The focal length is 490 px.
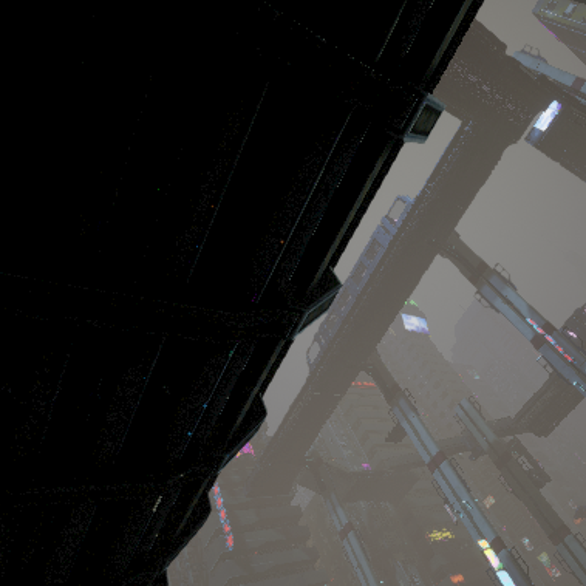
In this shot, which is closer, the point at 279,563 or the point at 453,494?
the point at 453,494

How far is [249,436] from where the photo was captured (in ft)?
13.1

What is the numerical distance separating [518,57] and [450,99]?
497 inches

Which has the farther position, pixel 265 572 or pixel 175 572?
pixel 175 572

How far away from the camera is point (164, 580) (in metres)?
5.29

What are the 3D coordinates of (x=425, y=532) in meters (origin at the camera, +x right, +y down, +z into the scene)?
(18.99, 34.24, 65.35)

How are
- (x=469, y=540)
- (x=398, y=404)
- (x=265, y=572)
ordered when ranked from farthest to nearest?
(x=469, y=540) → (x=265, y=572) → (x=398, y=404)

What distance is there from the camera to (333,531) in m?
71.8

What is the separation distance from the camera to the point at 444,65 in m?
4.37

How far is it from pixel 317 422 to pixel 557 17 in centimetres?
5309

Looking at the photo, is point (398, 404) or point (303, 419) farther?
point (303, 419)

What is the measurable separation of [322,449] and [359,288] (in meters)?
37.1

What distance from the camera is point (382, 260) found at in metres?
46.1

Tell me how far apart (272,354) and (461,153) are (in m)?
42.2

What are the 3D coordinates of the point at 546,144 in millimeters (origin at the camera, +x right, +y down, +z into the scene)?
(22498, -12995, 42384)

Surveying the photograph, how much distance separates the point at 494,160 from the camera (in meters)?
42.4

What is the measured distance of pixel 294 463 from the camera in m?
58.3

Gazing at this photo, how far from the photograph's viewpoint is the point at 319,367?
51.9m

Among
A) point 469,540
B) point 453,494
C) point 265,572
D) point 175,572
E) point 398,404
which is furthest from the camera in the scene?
point 469,540

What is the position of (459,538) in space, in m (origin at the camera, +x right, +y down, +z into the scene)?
(24.48, 36.10, 66.41)

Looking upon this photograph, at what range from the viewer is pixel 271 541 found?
57043mm

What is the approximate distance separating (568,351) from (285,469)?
123ft

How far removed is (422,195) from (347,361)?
18714 millimetres
